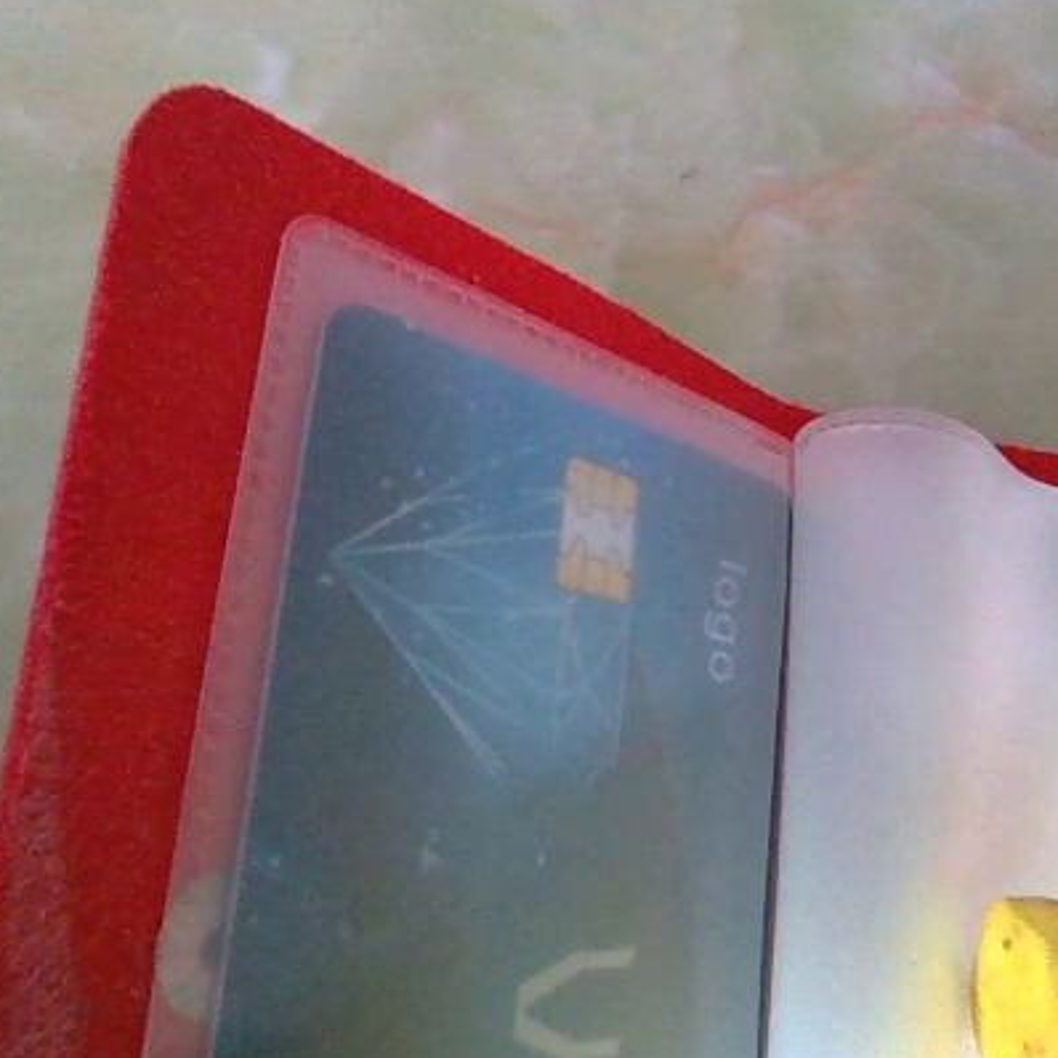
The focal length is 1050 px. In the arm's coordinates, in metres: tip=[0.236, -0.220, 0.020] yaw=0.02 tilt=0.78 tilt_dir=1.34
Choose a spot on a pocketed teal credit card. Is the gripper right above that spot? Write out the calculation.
Pocketed teal credit card: pixel (498, 939)
Spot straight below the gripper: (588, 886)
Error right in the picture ≈ -0.011 m
Error up in the picture ≈ -0.002 m
Picture right, in the arm's axes = (cos(yaw), sin(yaw)) = (cos(0.02), sin(0.02)) = (1.000, 0.020)
Picture up, in the arm's axes = (-sin(yaw), cos(yaw)) = (-0.020, 1.000)
Move = error right × picture right + error up × picture up = -0.011 × (1.000, 0.020) + (-0.002) × (-0.020, 1.000) = (-0.011, -0.002) m
New position = tip + move = (0.236, -0.220) + (-0.011, -0.002) = (0.225, -0.222) m
Distance to move = √((-0.011)² + (-0.002)²) = 0.011 m
Lined up (within 0.02 m)? 0.011 < 0.02, so yes
